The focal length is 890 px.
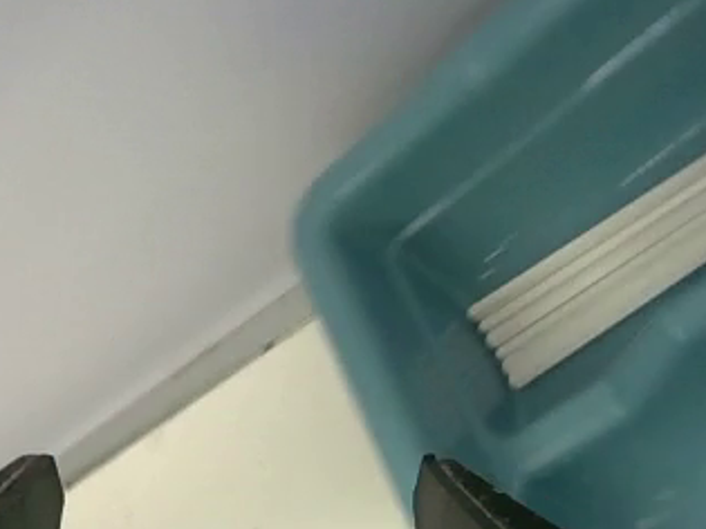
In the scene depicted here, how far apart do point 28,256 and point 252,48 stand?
0.154 metres

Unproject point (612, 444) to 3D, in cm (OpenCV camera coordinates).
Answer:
(9.1, 6.5, 32.3)

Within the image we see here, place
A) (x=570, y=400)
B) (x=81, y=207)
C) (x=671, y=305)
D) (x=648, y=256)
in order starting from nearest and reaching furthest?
(x=671, y=305), (x=570, y=400), (x=648, y=256), (x=81, y=207)

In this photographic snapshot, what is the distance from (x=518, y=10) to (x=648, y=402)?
5.96 inches

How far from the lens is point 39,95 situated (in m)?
0.352

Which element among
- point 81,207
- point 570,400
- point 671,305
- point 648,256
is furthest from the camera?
point 81,207

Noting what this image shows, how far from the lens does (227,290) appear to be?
19.53 inches

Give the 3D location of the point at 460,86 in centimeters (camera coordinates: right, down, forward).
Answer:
(4.0, -6.8, 35.6)

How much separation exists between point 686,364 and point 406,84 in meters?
0.183

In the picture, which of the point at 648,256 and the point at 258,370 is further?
the point at 258,370

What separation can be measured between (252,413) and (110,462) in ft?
0.390

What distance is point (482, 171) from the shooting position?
0.381 m

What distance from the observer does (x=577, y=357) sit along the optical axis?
38.4cm

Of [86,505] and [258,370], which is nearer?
[258,370]

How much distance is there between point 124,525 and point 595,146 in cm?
33.9

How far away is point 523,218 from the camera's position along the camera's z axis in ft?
1.307

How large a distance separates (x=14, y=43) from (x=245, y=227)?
162 millimetres

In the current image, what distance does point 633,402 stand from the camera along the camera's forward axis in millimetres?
312

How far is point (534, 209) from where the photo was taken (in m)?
0.397

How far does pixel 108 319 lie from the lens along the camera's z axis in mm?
485

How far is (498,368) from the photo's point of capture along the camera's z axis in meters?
0.392

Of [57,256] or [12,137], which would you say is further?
[57,256]

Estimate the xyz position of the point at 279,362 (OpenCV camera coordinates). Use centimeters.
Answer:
(-4.1, 5.4, 48.6)
